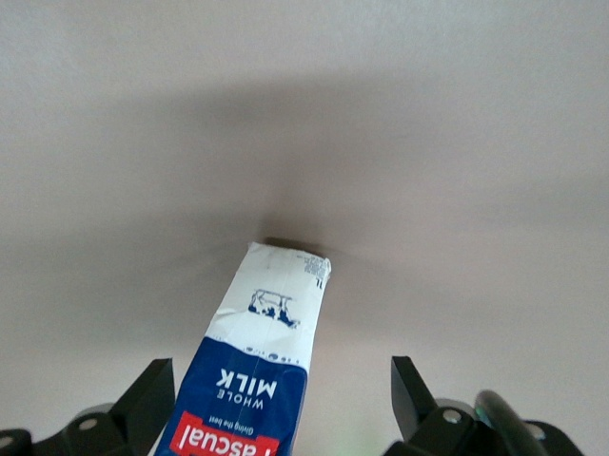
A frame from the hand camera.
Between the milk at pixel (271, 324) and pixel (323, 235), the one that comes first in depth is the milk at pixel (271, 324).
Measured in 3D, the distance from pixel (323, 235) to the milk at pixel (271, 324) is 12.5 cm.
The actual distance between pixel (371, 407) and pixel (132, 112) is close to 38.8 cm.
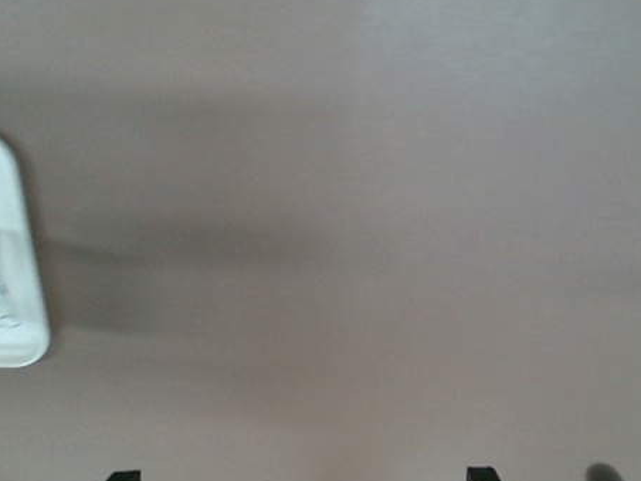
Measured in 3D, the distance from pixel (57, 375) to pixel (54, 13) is 32.4 cm.
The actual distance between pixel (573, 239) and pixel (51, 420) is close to 53.3 cm.
